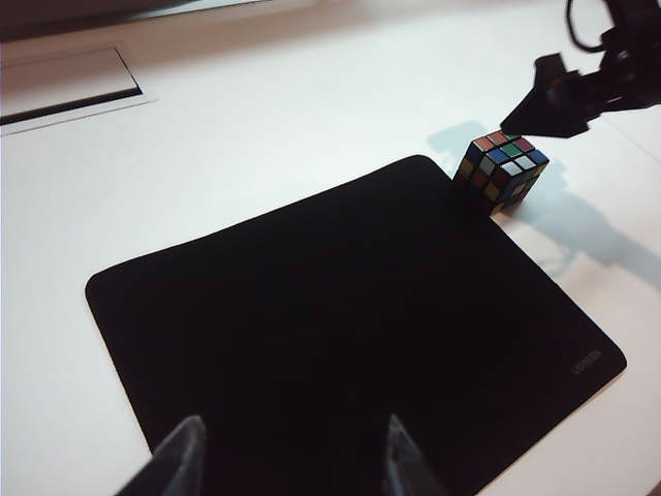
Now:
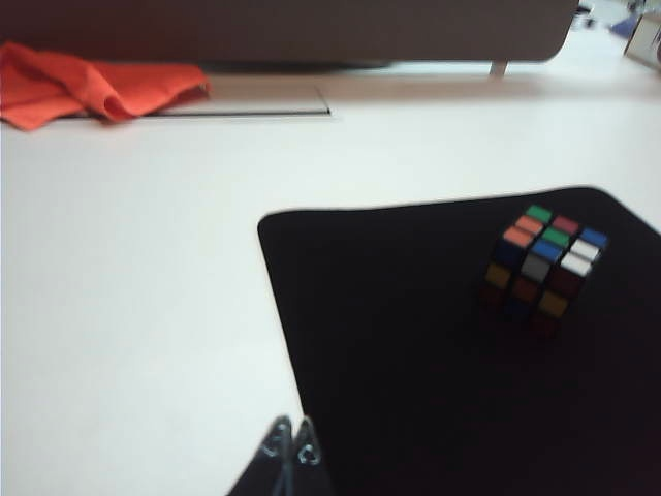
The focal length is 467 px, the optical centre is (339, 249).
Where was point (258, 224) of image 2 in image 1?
[85, 290]
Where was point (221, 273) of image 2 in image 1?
[58, 370]
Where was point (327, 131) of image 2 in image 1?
[142, 122]
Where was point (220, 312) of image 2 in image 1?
[69, 423]
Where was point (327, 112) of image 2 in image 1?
[138, 90]
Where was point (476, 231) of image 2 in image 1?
[315, 242]
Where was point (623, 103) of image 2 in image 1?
[448, 19]
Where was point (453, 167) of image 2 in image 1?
[287, 153]
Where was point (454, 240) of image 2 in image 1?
[295, 259]
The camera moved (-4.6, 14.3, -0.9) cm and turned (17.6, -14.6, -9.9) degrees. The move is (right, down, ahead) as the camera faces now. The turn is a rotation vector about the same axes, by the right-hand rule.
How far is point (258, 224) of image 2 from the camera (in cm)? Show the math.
Same point in image 1: (85, 290)
Lens distortion: small
With the camera's turn undone = (85, 290) rotated by (-17.6, 14.6, 9.9) degrees = (198, 397)
Disparity in y = 397 - 224 = 173 px
Pixels from centre = 397 - 249 = 148 px
Depth = (focal length * move down - pixels from centre * move ahead) / disparity = (467 * 14.3 - 148 * (-0.9)) / 173 = (6678.1 - (-133.2)) / 173 = 6811.3 / 173 = 39.4 cm
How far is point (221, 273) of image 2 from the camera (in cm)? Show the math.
Same point in image 1: (58, 370)
Lens distortion: small
With the camera's turn undone = (58, 370) rotated by (-17.6, 14.6, 9.9) degrees = (152, 472)
Disparity in y = 472 - 273 = 199 px
Pixels from centre = 472 - 249 = 223 px
Depth = (focal length * move down - pixels from centre * move ahead) / disparity = (467 * 14.3 - 223 * (-0.9)) / 199 = (6678.1 - (-200.7)) / 199 = 6878.8 / 199 = 34.6 cm
